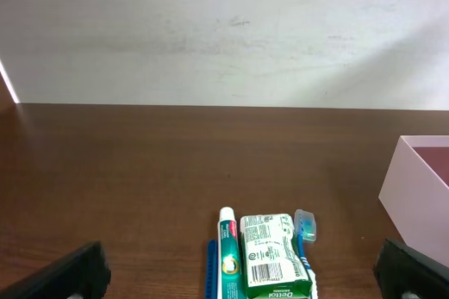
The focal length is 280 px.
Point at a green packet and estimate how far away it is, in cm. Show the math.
Pixel: (277, 280)
Edge pixels: (243, 259), (297, 255)
Size in the image = sqrt((297 - 243)**2 + (259 - 255)**2) = 54 px
Real size ~ 4.9 cm
Distance = focal length * real size / size in the image = 280 * 4.9 / 54 = 25.4 cm
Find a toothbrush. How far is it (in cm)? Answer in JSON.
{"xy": [304, 218], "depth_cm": 32.0}
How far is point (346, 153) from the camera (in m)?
0.464
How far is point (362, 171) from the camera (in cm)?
42.1
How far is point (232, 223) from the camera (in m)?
0.301
